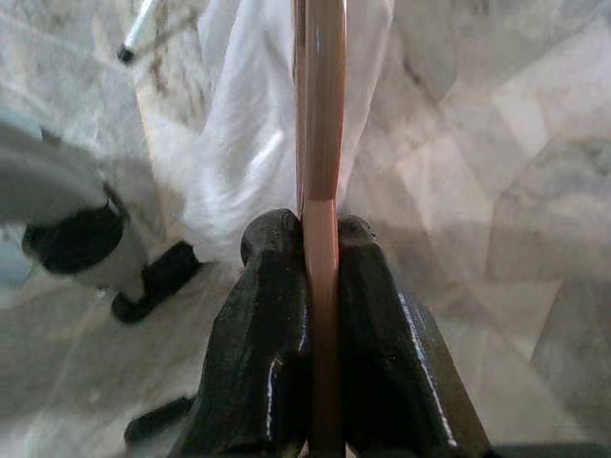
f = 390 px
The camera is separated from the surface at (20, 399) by 64 centimetres.
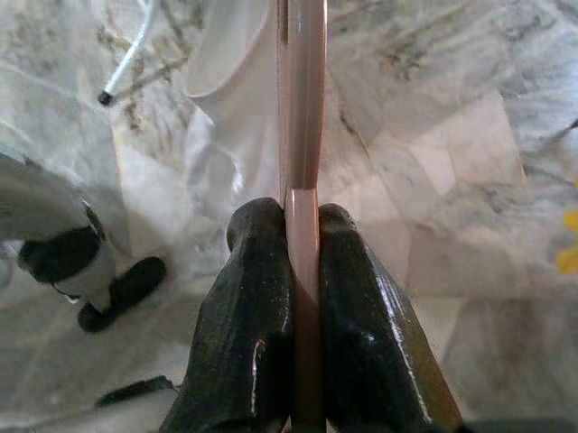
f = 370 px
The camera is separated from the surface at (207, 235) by 82 centimetres.
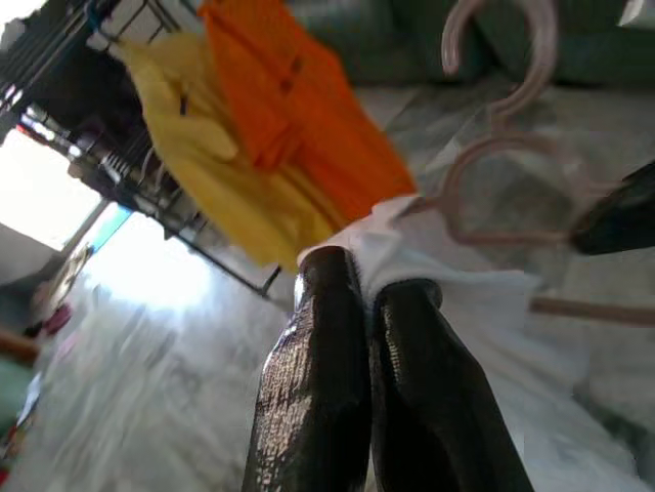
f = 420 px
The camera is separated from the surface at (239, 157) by 69 centimetres.
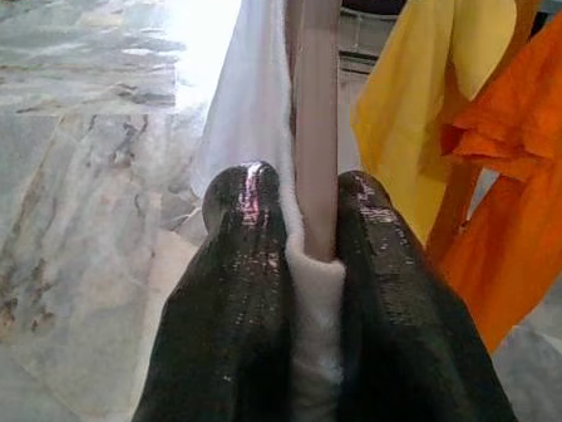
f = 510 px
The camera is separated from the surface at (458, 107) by 45 centimetres.
